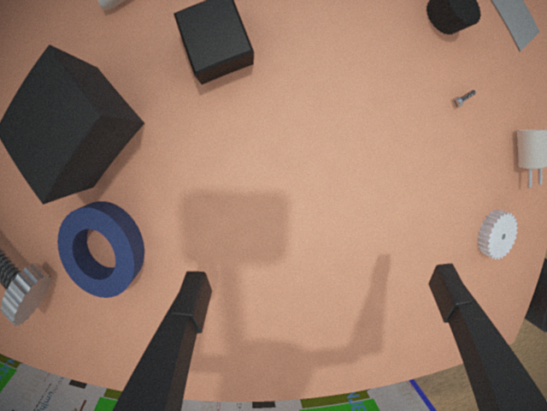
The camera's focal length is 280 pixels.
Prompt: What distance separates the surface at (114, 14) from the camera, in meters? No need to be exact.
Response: 0.13 meters

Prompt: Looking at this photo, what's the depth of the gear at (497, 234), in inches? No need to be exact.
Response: 7 inches

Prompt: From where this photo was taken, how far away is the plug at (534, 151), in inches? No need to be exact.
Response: 6 inches

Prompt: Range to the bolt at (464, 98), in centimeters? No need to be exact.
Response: 15 centimeters

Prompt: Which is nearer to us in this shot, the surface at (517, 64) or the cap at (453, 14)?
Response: The cap at (453, 14)

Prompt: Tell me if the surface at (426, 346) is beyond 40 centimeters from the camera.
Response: No

